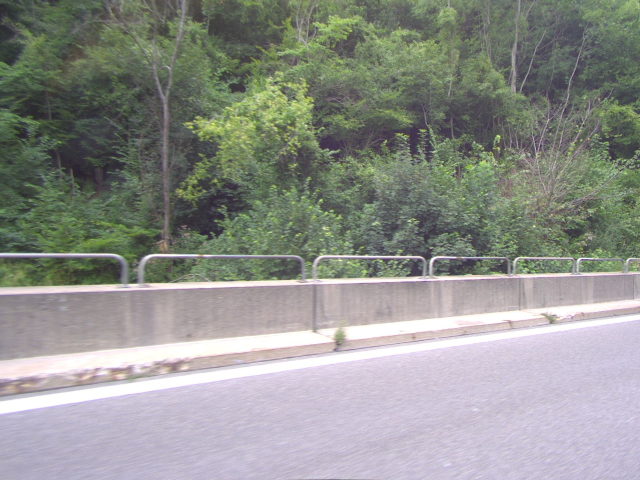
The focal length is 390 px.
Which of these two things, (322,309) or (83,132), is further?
(83,132)

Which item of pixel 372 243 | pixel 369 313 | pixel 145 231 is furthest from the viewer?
pixel 145 231

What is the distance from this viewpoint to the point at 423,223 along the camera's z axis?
12983 millimetres

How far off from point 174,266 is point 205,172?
353 cm

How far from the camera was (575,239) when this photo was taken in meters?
16.4

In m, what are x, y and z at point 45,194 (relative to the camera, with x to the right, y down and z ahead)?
(-11.04, -1.76, 16.35)

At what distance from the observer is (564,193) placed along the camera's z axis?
1729 cm

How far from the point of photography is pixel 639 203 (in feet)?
64.2

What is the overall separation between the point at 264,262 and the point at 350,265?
223 cm

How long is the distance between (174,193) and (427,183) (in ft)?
32.0

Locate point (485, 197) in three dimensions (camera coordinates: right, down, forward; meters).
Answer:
(5.95, -1.45, 13.91)

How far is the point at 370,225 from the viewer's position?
13.4m

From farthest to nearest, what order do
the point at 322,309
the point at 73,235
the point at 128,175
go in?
the point at 128,175
the point at 73,235
the point at 322,309

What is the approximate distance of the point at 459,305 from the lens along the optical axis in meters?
7.58

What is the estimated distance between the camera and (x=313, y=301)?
19.9 ft

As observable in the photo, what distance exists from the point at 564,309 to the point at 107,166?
21846 mm

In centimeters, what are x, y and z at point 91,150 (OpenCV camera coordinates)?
(-1212, -460, 2155)

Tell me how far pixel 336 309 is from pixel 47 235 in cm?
1206

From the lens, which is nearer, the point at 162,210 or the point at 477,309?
the point at 477,309

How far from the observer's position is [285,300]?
5866mm

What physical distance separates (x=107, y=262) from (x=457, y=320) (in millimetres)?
13324

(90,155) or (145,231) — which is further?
(90,155)

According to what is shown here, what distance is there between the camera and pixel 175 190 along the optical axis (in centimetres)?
1564
